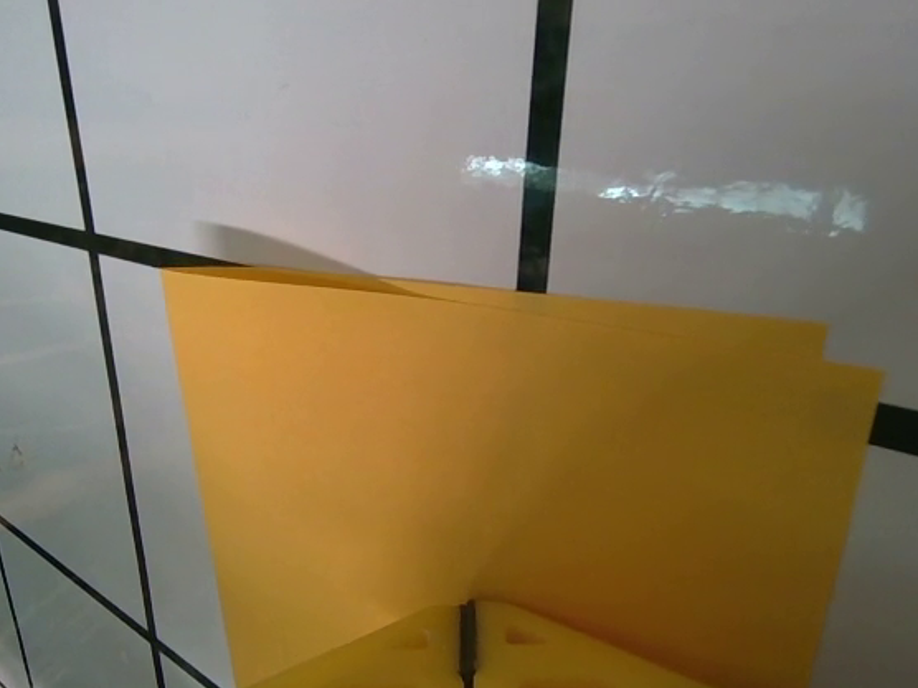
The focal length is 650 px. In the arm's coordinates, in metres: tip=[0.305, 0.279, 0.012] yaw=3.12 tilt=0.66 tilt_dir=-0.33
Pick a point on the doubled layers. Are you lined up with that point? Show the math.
Doubled layers: pixel (506, 442)
Spot straight below the gripper: (478, 632)
Offset right in the image ≈ 0.005 m
Offset up in the image ≈ 0.031 m
Image right, in the arm's axes = (cos(yaw), sin(yaw)) = (cos(3.12), sin(3.12)) = (-1.000, 0.022)
Image up, in the arm's axes = (-sin(yaw), cos(yaw)) = (-0.022, -1.000)
Move = offset right × image right + offset up × image up = 0.005 × (-1.000, 0.022) + 0.031 × (-0.022, -1.000) = (-0.006, -0.031) m
New position = tip + move = (0.305, 0.279) + (-0.006, -0.031) = (0.299, 0.248) m
Distance to move = √((-0.006)² + (-0.031)²) = 0.032 m
Lined up (within 0.02 m)? 0.032 ≥ 0.02, so no
